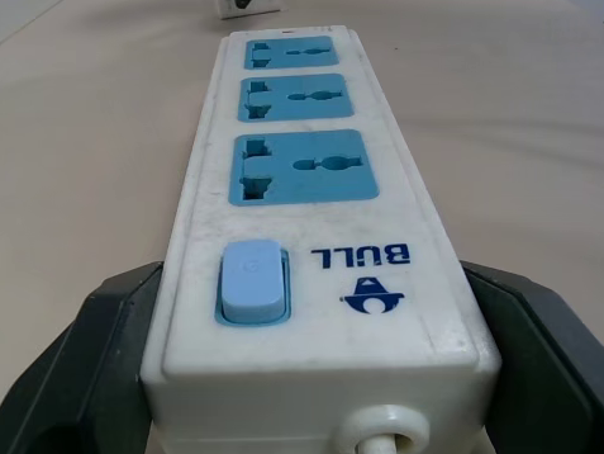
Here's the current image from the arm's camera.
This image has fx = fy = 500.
Claim one: the blue switch is longer than the power strip. Claim two: the blue switch is shorter than the power strip. Which one can be rejected, claim two or claim one?
claim one
If each had a box made to fit it snugly and you swapped their boxes, which would rattle around loosely, the power strip or the blue switch?
the blue switch
